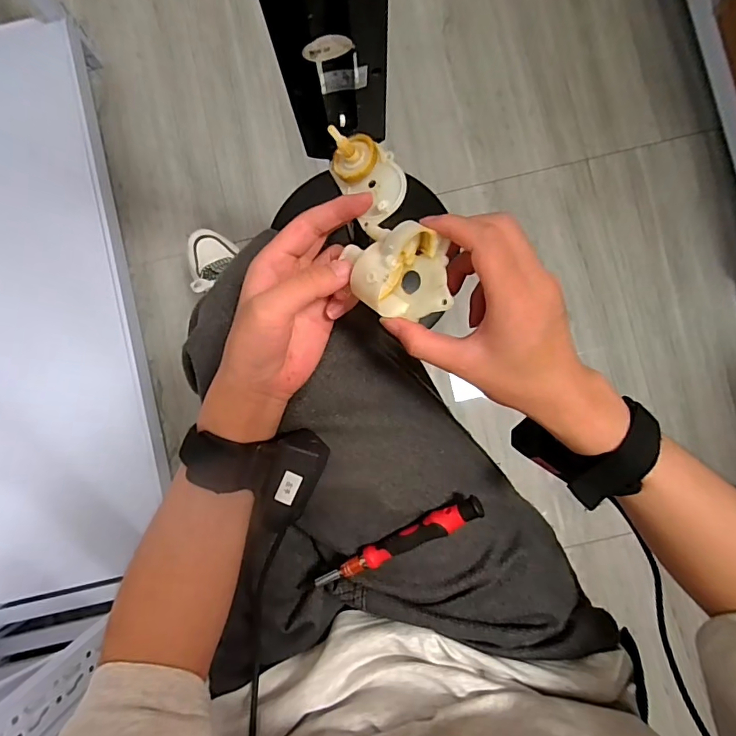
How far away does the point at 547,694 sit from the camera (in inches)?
13.36

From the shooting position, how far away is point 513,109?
1050 mm

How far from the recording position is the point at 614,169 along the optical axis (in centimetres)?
100.9

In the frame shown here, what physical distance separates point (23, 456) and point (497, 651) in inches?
36.85

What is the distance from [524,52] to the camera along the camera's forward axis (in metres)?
1.050

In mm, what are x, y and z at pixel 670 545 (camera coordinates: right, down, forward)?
(195, 114, 297)

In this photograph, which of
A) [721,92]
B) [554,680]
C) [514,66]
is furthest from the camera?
[514,66]

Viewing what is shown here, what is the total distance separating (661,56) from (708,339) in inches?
24.61

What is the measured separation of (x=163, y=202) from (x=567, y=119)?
929 mm

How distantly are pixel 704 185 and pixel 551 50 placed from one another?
1.482 feet

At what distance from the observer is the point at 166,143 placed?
41.95 inches

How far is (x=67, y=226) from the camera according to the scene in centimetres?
87.4

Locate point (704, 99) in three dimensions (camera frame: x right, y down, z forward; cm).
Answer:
(69.3, -55.2, 95.0)

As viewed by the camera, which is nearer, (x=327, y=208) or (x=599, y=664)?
(x=327, y=208)

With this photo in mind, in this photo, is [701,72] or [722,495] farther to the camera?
[701,72]

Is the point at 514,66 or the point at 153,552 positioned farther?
the point at 514,66

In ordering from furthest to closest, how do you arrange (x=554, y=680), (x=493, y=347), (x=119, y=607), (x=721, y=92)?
(x=721, y=92), (x=554, y=680), (x=119, y=607), (x=493, y=347)

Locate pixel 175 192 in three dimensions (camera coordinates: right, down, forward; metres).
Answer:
(-0.431, -0.395, 1.037)

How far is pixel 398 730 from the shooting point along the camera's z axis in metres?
0.316

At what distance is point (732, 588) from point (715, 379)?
2.706 ft

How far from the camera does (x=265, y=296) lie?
268mm

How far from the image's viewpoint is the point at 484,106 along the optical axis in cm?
105.2

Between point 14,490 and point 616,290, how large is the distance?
1.283 m
